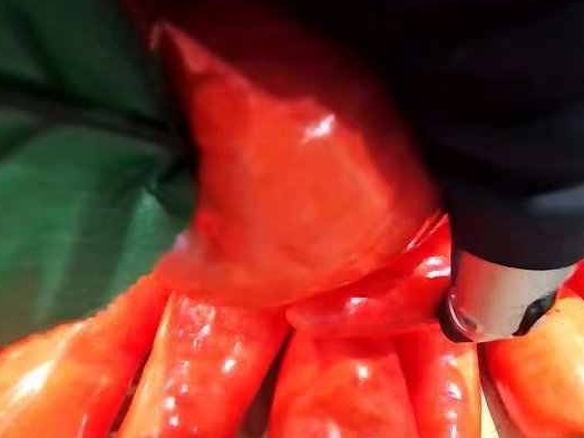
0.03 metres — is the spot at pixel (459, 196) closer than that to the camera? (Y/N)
N
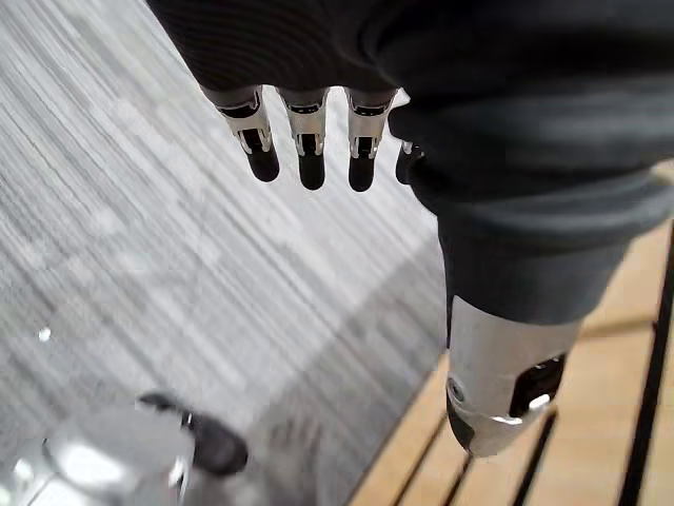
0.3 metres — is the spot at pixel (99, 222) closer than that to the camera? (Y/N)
N
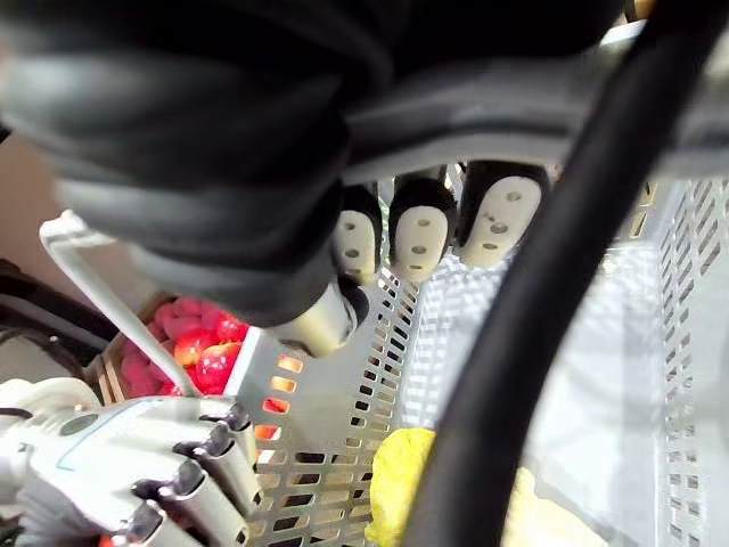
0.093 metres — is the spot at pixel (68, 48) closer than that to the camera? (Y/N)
Y
